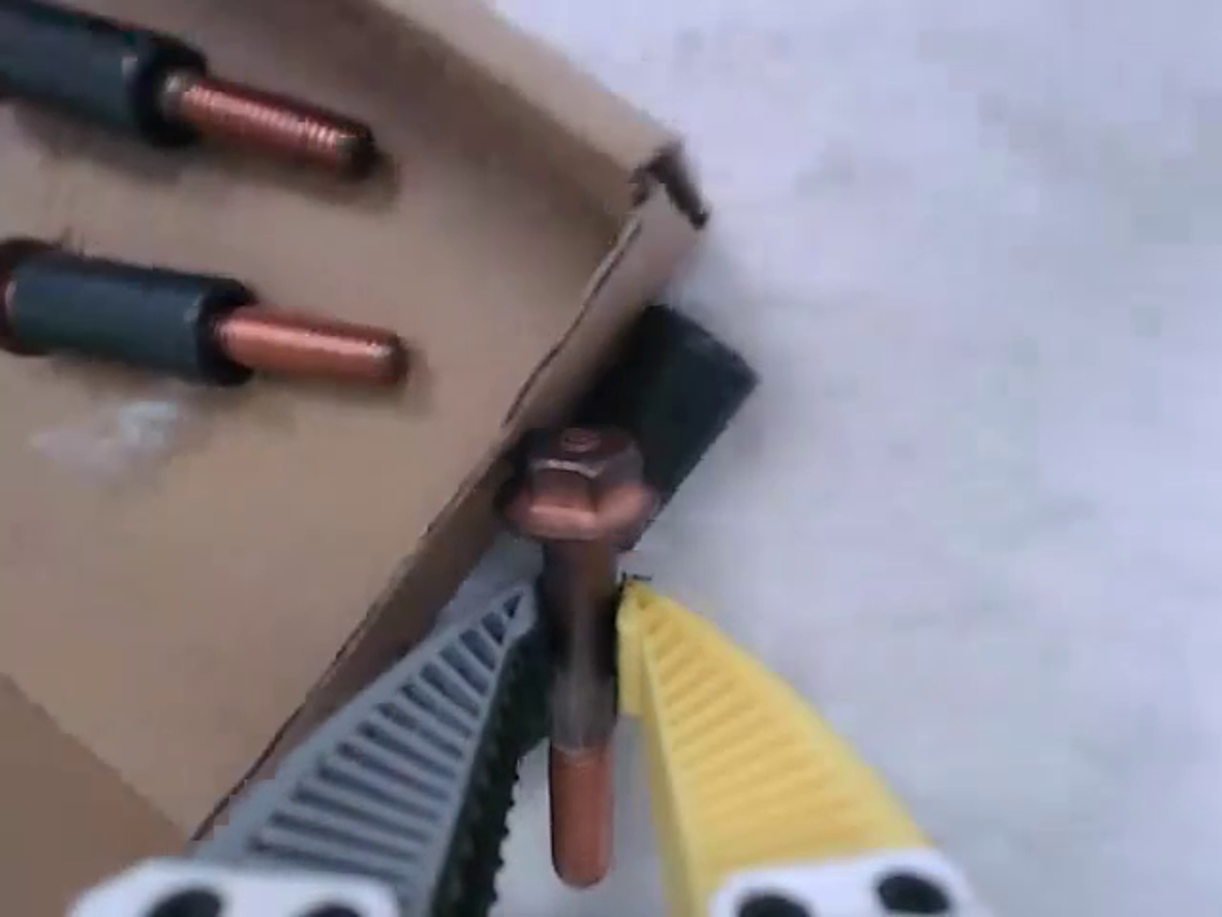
the depth move for the copper-coloured hexagon-head bolt seen at (583, 501) to reach the cardboard box seen at (197, 602), relative to the camera, is farther
From the camera's view, relative to the cardboard box seen at (197, 602), the copper-coloured hexagon-head bolt seen at (583, 501) is on the right.
Carrying the copper bolt seen at (281, 125) to the copper-coloured hexagon-head bolt seen at (583, 501) means a horizontal move to the right in the frame.
Vertical direction in the photo, the copper bolt seen at (281, 125) to the copper-coloured hexagon-head bolt seen at (583, 501): down.
The vertical direction in the picture that takes the cardboard box seen at (197, 602) to the copper bolt seen at (281, 125) is up.
